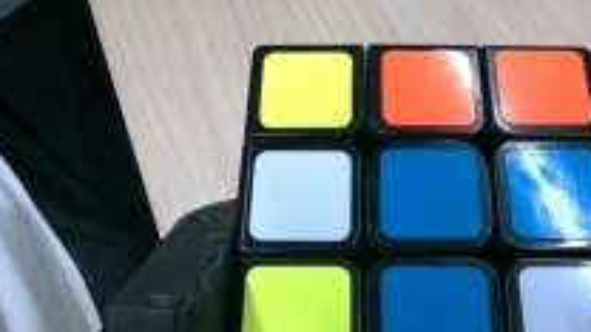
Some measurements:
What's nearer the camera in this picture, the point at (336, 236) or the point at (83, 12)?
the point at (336, 236)
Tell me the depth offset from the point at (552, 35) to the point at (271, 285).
approx. -0.136 meters
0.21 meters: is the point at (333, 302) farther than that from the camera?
no
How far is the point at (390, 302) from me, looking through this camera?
approx. 0.084 meters
